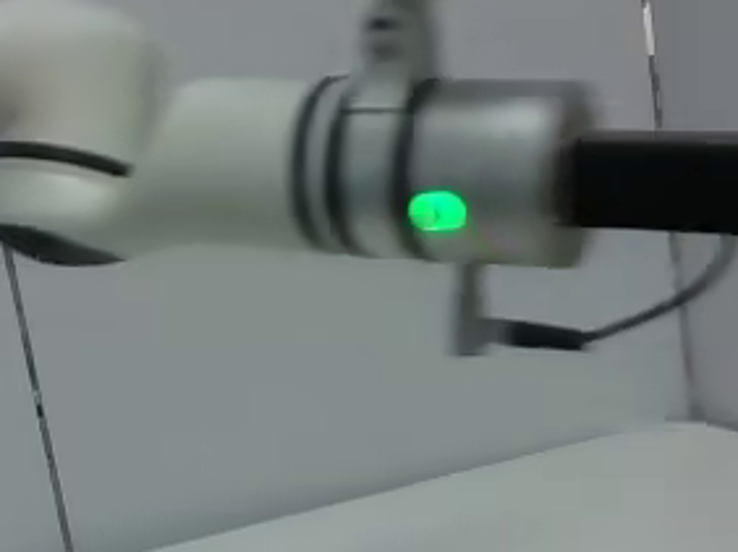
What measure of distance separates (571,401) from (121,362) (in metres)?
0.29

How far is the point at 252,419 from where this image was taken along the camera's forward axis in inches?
37.05

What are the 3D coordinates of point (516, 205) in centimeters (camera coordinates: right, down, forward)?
(4.5, -2.1, 49.3)

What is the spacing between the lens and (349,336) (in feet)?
3.14

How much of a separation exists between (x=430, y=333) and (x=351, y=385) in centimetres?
5.9

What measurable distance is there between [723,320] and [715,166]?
526 millimetres

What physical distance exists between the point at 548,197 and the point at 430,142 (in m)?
0.04

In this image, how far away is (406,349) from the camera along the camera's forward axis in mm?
970

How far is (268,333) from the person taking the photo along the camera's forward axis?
93.9cm

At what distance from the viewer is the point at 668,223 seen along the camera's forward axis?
18.86 inches

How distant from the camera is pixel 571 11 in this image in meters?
0.98

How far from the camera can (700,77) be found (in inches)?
37.63

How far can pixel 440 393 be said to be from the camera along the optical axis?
98.0cm

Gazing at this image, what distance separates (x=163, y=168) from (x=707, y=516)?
16.07 inches

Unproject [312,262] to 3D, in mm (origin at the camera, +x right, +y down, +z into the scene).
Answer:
(-33, -8, 944)

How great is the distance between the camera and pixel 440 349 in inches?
38.47

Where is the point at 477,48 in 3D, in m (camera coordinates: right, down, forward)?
(0.064, -0.135, 0.966)

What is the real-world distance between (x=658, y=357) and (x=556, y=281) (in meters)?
0.09
